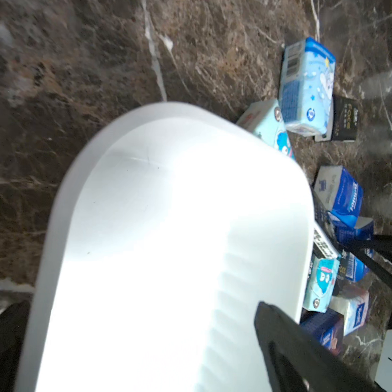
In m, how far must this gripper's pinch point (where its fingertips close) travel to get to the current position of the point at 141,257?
0.053

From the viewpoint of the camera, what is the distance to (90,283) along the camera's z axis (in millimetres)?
121

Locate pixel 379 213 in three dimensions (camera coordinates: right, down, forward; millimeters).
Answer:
(328, 29, 491)

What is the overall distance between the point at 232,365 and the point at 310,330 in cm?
17.4

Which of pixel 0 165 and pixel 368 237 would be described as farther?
pixel 368 237

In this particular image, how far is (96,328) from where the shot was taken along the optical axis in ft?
0.420

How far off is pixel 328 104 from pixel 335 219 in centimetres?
13.4

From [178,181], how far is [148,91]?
0.059m

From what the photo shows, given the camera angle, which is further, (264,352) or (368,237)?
(368,237)

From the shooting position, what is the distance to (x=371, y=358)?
568 millimetres

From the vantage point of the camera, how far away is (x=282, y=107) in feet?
0.768

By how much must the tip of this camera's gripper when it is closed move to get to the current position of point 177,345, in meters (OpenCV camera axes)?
(0.005, 0.061, 0.080)

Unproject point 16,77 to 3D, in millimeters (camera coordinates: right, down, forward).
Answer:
(-88, -55, 91)

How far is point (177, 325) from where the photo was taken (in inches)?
6.78

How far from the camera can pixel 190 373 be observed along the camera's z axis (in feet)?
0.611

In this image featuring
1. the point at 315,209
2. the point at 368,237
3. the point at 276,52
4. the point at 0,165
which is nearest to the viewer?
the point at 0,165

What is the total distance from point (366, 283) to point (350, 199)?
264 millimetres

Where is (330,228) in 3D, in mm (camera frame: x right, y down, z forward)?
(136, 32, 269)

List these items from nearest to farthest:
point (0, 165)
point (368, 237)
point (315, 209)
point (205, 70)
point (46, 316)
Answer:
point (46, 316)
point (0, 165)
point (205, 70)
point (315, 209)
point (368, 237)

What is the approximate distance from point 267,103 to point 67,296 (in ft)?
0.621

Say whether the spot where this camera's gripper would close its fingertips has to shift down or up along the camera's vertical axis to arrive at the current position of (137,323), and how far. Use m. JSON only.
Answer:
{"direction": "down", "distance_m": 0.035}

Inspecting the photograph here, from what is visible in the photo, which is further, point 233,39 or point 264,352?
point 233,39

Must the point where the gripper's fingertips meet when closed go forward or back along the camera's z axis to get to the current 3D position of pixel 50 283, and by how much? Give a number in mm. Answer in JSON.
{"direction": "back", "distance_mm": 39}

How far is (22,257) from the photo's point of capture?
0.332 ft

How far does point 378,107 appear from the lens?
1.402 ft

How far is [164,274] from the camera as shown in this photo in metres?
0.158

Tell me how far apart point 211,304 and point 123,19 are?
20.0cm
